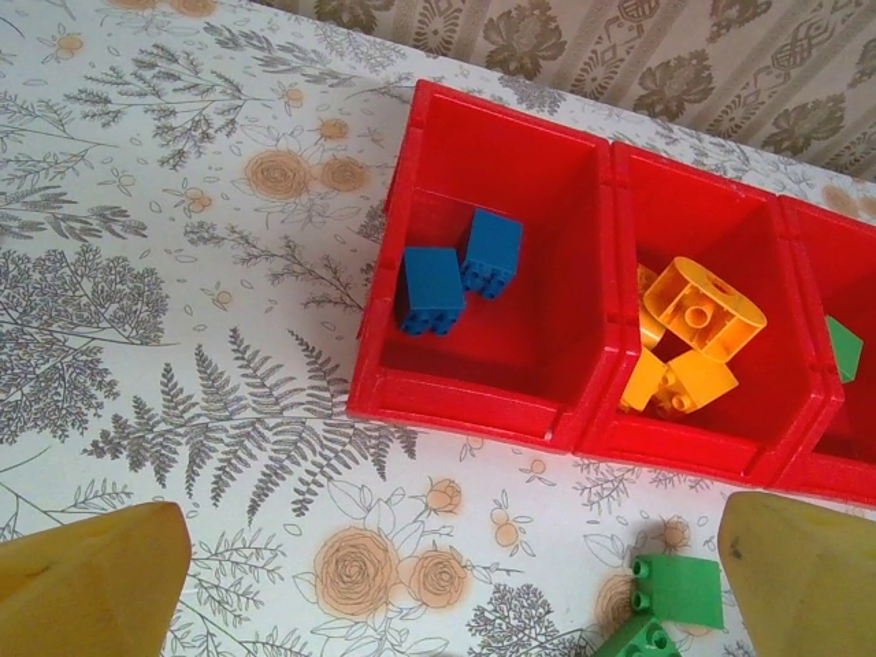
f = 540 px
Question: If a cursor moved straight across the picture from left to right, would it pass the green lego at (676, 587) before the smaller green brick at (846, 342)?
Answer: yes

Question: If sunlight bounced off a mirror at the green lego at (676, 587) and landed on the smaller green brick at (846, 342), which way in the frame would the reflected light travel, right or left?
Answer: right

